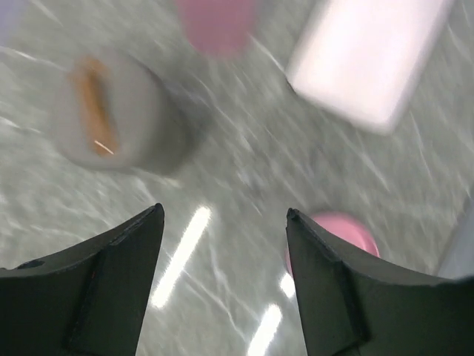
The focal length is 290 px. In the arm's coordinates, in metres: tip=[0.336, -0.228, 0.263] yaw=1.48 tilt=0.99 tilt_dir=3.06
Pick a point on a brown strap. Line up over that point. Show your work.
Brown strap: pixel (89, 73)
Going straight down, the gripper lands at: (236, 213)
Offset right in the picture ~ -0.116 m
Offset up in the picture ~ 0.112 m
Picture right, in the arm's axes = (cos(yaw), sin(yaw)) = (cos(1.48), sin(1.48)) = (0.091, 0.996)
Picture up, in the arm's axes = (-sin(yaw), cos(yaw)) = (-0.996, 0.091)
Move = offset right * picture right + offset up * picture up = -0.116 * (0.091, 0.996) + 0.112 * (-0.996, 0.091) = (-0.122, -0.105) m
Goal = tip + move = (0.336, -0.228) + (-0.122, -0.105) = (0.214, -0.333) m
Distance to move = sqrt((-0.122)**2 + (-0.105)**2) = 0.161 m
Lined up to begin with (within 0.02 m)? 0.161 >= 0.02, so no
